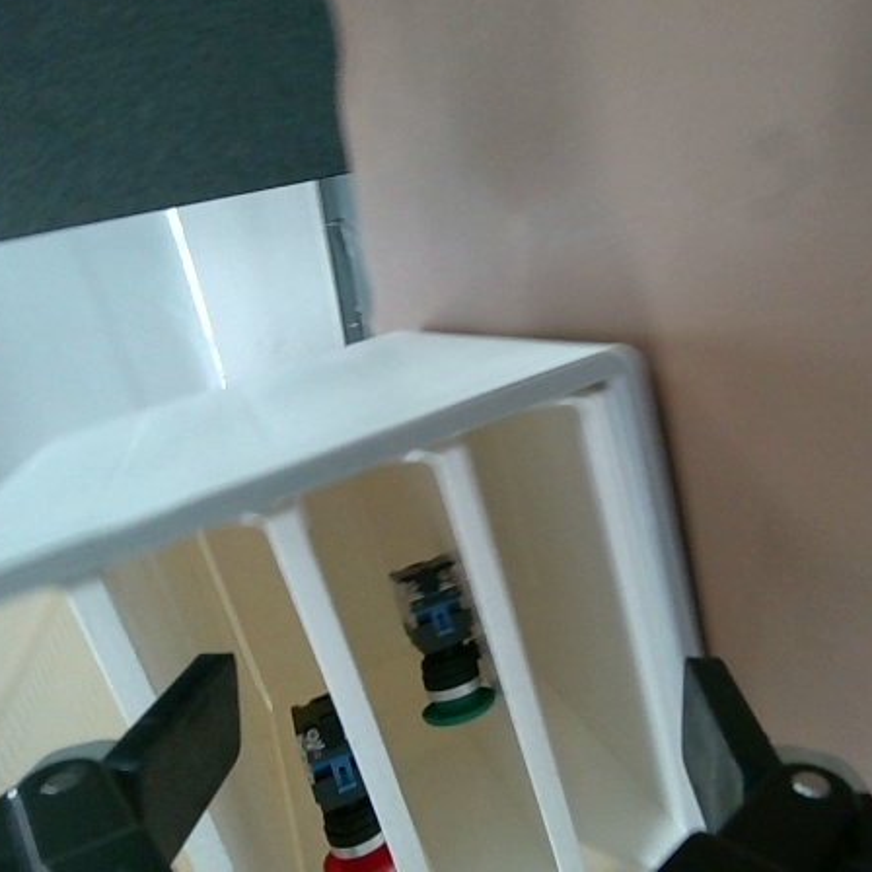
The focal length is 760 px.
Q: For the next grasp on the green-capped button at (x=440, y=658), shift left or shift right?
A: Left
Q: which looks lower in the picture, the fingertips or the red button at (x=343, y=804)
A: The red button at (x=343, y=804)
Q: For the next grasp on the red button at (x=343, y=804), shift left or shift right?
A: Left
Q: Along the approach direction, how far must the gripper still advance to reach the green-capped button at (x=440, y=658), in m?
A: 0.212 m
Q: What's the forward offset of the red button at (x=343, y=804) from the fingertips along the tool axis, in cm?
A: 16.8 cm
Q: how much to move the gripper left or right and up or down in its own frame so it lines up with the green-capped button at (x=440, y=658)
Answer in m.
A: 0.024 m to the left, 0.081 m down
